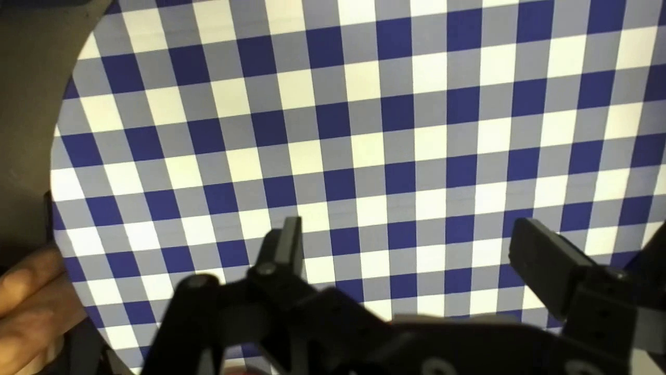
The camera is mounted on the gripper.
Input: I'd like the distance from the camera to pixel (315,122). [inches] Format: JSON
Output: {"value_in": 19.0}
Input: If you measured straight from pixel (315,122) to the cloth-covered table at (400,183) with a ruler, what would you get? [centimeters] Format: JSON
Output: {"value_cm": 14.1}
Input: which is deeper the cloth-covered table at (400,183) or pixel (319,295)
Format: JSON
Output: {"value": "cloth-covered table at (400,183)"}
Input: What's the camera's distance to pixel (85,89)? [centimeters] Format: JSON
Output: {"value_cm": 46.7}
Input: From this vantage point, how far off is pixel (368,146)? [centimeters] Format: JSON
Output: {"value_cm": 49.7}
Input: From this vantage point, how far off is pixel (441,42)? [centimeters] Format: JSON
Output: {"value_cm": 44.8}
